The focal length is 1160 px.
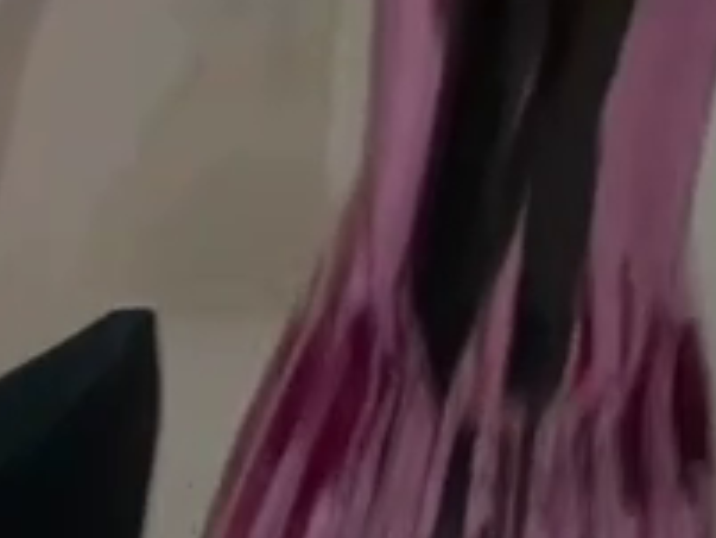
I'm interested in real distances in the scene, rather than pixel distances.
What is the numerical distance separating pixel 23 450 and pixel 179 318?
0.150m

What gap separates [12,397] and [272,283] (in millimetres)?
148

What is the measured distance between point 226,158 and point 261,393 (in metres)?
0.071

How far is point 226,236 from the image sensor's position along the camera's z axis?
24.4 centimetres

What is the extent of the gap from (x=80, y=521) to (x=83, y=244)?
0.161m

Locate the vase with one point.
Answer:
[468,450]

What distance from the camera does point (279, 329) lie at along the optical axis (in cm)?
22.4

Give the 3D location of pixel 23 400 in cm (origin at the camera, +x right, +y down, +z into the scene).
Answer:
(-2.4, 0.9, 8.6)

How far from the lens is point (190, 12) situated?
1.009 ft

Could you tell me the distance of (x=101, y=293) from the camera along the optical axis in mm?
231

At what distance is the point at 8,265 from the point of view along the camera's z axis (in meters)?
0.237

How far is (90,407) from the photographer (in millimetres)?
88

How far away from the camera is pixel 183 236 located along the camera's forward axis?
0.244 meters

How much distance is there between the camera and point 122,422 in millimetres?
96

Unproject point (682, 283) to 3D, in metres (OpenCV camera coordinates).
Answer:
(0.065, 0.003, 0.231)
